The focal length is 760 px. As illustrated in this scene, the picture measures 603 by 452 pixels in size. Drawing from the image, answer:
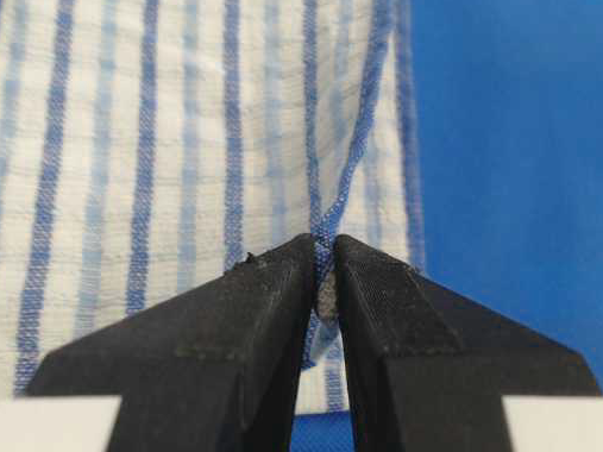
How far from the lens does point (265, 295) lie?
11.0 cm

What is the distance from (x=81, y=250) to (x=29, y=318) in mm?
24

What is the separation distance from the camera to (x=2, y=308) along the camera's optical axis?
0.21 meters

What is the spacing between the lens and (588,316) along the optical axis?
0.24 metres

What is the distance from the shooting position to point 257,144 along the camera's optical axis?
24.8 centimetres

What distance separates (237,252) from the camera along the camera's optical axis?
0.767 feet

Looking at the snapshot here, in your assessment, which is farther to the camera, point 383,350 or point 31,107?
point 31,107

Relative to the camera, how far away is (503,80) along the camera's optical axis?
0.892 feet

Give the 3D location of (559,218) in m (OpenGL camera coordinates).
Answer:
(0.087, 0.003, -0.254)

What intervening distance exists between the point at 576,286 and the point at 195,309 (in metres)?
0.17

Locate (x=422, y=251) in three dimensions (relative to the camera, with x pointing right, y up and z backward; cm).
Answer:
(3.9, -0.8, -24.0)

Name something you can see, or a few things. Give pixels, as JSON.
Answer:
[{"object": "pinched blue hem", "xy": [327, 234]}]

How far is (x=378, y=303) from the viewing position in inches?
4.44

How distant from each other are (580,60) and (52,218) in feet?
0.64

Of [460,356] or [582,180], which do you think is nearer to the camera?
[460,356]

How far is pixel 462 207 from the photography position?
0.816 ft

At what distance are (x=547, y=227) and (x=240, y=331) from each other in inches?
7.17
